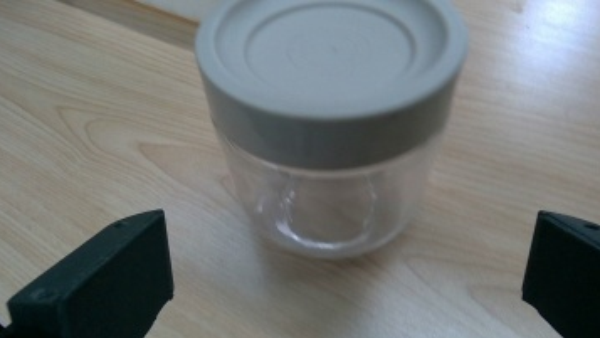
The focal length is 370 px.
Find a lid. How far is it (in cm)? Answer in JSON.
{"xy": [357, 111], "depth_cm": 8.4}
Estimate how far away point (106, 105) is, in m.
0.227
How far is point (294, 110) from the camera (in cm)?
8.5
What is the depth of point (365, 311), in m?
0.146
